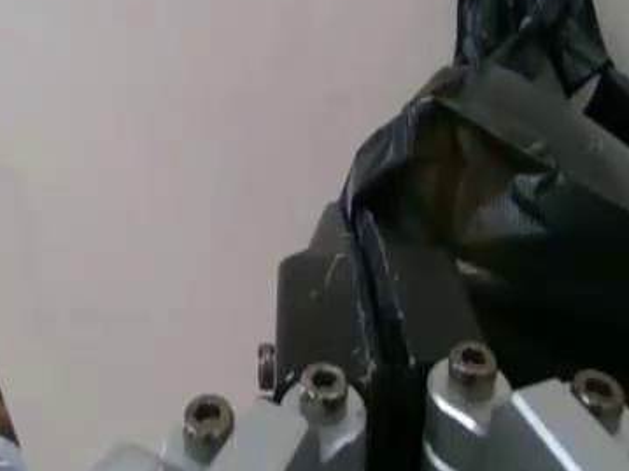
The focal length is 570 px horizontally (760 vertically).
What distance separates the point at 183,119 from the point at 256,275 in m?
0.094

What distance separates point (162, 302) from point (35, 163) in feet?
0.478

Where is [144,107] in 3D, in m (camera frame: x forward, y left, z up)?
(0.395, 0.122, 0.068)

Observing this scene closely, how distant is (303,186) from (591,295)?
0.239 m

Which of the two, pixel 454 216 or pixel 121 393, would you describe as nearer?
pixel 454 216

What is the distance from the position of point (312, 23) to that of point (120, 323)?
0.786 ft

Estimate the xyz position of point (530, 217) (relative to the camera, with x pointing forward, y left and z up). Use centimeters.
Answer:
(12.1, -4.5, 0.3)

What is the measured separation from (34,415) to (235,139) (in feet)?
1.016

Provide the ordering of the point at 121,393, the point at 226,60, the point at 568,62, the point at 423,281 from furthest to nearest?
the point at 121,393, the point at 226,60, the point at 568,62, the point at 423,281

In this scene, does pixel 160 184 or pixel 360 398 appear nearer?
pixel 360 398

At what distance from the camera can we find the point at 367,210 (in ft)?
0.415

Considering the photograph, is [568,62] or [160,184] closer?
[568,62]

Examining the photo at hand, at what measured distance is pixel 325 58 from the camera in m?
0.329

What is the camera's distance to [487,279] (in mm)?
127

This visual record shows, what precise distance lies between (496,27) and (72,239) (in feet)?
1.140

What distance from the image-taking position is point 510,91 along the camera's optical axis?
133mm

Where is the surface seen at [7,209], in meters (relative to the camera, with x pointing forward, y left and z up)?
(0.479, 0.269, 0.017)

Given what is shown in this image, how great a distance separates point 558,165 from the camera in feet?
0.393

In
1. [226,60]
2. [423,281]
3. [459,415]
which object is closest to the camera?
[459,415]

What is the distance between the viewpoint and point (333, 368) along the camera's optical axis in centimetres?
8.9

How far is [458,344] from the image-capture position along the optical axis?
96 mm

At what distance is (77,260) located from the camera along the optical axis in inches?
17.79

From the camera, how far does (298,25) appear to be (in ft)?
1.093
